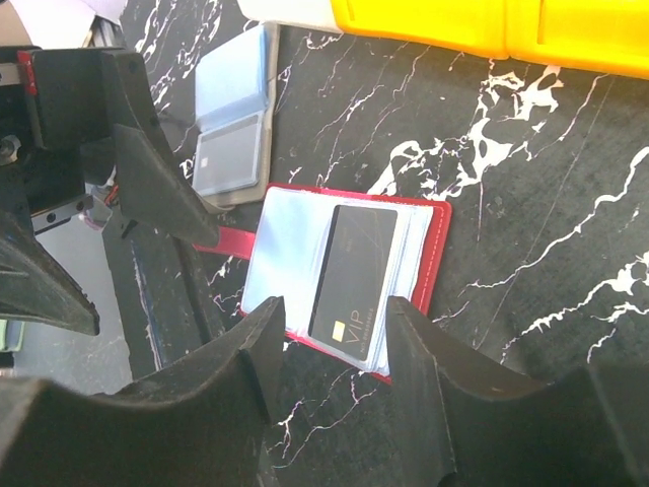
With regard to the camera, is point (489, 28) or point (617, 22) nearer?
point (617, 22)

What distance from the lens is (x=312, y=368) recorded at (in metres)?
0.288

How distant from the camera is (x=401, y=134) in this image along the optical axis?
0.880 ft

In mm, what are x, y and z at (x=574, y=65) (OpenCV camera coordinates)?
(103, -73, 176)

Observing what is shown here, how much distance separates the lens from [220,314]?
0.372 meters

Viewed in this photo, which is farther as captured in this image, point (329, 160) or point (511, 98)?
point (329, 160)

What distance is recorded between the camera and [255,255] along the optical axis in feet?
1.069

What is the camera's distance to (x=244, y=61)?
1.208ft

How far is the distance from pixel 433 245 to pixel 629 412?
0.204 metres

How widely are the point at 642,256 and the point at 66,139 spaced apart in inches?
11.14

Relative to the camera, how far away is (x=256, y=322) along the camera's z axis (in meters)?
0.116

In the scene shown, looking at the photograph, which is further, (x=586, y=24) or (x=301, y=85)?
(x=301, y=85)

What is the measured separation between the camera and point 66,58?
22.9 cm

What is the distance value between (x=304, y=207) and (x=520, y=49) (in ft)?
0.531

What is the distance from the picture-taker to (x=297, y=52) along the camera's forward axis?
0.352 metres

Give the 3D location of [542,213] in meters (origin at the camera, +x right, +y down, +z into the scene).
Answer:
(0.103, -0.014, 0.204)

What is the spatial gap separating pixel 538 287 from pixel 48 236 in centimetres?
76.9

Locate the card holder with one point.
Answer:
(286, 249)
